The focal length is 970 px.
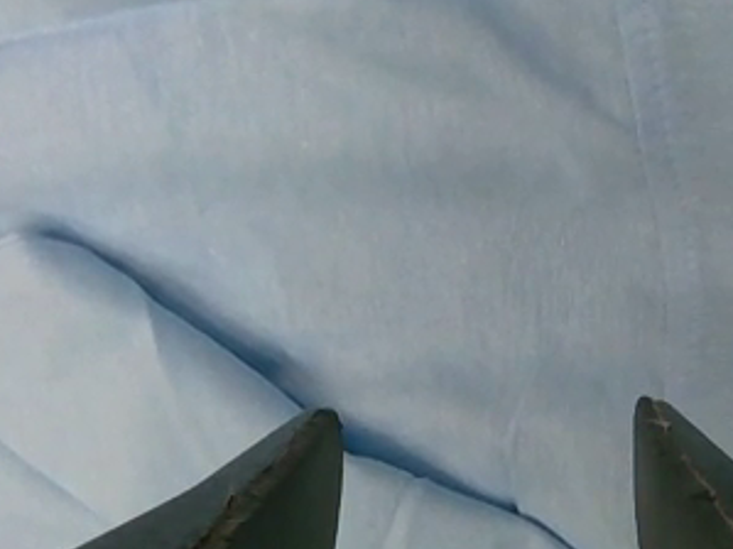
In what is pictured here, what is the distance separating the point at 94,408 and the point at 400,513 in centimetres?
10.3

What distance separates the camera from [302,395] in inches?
10.46

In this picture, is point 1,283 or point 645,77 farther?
point 1,283

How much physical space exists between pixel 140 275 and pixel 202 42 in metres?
0.070

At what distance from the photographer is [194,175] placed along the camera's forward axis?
0.851ft

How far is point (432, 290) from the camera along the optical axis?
237mm

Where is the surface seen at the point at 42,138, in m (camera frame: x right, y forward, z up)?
(-0.086, 0.279, 0.037)

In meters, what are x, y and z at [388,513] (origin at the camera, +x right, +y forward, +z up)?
(0.006, 0.266, -0.065)

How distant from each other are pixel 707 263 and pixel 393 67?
84 millimetres

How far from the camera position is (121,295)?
0.922 feet

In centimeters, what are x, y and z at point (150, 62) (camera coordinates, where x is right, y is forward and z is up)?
(-5.3, 25.3, 5.3)

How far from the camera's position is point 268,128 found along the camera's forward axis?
24.5 cm

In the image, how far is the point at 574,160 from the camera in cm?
21.2

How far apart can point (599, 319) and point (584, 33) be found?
6.5 cm

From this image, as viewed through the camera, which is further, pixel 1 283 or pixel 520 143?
pixel 1 283

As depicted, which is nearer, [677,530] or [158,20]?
[677,530]

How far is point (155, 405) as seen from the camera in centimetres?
29.3

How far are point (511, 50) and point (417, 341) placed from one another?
0.076 m

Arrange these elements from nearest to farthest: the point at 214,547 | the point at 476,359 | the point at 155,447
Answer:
the point at 214,547
the point at 476,359
the point at 155,447

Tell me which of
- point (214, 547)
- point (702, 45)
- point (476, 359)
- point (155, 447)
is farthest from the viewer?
point (155, 447)

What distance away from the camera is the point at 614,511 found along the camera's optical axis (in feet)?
0.768

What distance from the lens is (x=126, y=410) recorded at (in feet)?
0.985

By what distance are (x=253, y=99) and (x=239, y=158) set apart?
0.052 ft
